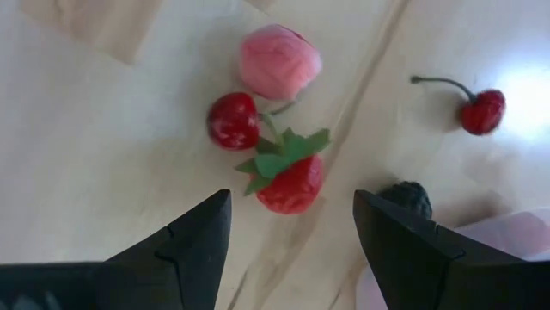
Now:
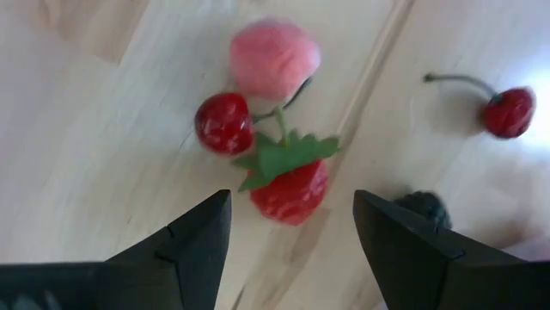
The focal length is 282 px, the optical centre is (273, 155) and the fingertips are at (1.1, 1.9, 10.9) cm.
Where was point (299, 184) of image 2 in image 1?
[302, 177]
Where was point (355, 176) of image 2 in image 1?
[348, 168]
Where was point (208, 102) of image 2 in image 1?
[219, 102]
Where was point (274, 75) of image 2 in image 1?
[281, 79]
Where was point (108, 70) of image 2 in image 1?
[121, 69]
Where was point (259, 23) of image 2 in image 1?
[267, 31]
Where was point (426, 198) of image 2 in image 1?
[411, 188]
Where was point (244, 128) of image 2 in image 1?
[251, 125]
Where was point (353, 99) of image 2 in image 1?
[349, 99]
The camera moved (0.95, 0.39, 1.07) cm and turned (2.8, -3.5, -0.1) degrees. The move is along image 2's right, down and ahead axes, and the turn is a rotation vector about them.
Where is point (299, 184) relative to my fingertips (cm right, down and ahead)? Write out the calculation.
In image 1: (302, 177)
Lens distortion: small
Without the rotation = (302, 177) rotated by (-2.8, 3.5, 0.1) degrees = (320, 191)
Parallax in x = 320 − 299 = 21 px
Pixels from centre = 320 − 273 = 47 px
Depth = (focal length × move right − pixels from centre × move ahead) / parallax = (282 × 0.95 − 47 × 1.07) / 21 = (267.9 − 50.29) / 21 = 217.61 / 21 = 10.4 cm
Right of the camera = (x − centre x) × depth / focal length = (299 − 273) × 10.4 / 282 = 1.0 cm
Down from the camera = (y − centre y) × depth / focal length = (184 − 155) × 10.4 / 282 = 1.1 cm
From the fingertips = (right, down, depth) − fingertips = (1.0, 1.1, 10.4) − (1.1, 1.9, 10.9) = (-0.1, -0.8, -0.5) cm
Between the fingers? yes
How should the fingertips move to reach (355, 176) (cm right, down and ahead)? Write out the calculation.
In image 1: (348, 168)
Lens distortion: small
Without the rotation = (348, 168) rotated by (-2.8, 3.5, 0.1) degrees = (367, 182)
Parallax in x = 367 − 355 = 12 px
Pixels from centre = 367 − 273 = 94 px
Depth = (focal length × move right − pixels from centre × move ahead) / parallax = (282 × 0.95 − 94 × 1.07) / 12 = (267.9 − 100.58) / 12 = 167.32 / 12 = 13.9 cm
Right of the camera = (x − centre x) × depth / focal length = (355 − 273) × 13.9 / 282 = 4.0 cm
Down from the camera = (y − centre y) × depth / focal length = (176 − 155) × 13.9 / 282 = 1.0 cm
From the fingertips = (right, down, depth) − fingertips = (4.0, 1.0, 13.9) − (1.1, 1.9, 10.9) = (2.9, -0.9, 3.0) cm
Between the fingers? no
